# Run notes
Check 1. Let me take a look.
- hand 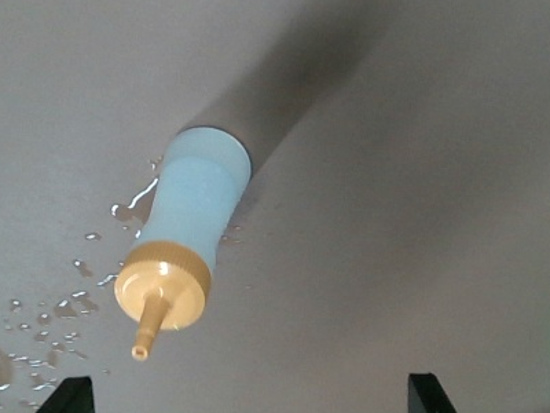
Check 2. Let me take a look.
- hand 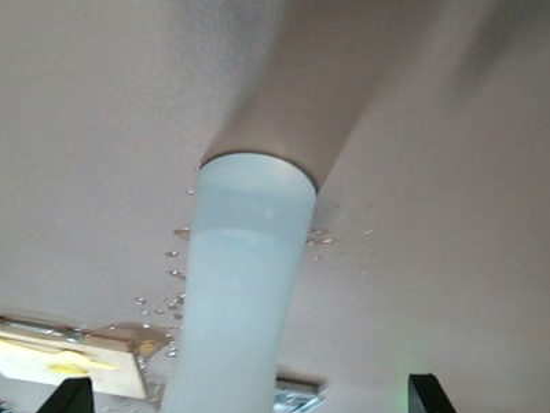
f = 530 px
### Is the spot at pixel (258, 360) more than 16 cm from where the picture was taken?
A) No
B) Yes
B

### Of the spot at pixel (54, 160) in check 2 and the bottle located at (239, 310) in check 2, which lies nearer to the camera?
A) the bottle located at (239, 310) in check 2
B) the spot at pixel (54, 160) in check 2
A

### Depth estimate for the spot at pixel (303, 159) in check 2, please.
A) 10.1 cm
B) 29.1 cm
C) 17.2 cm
B

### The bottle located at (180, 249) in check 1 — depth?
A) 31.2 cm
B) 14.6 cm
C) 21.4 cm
A

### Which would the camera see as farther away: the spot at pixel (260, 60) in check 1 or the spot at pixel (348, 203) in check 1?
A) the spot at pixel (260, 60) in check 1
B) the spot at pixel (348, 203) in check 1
B

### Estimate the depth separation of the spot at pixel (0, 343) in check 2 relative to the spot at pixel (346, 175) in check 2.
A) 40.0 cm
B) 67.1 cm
A

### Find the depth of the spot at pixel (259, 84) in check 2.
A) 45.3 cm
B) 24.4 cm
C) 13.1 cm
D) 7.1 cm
B

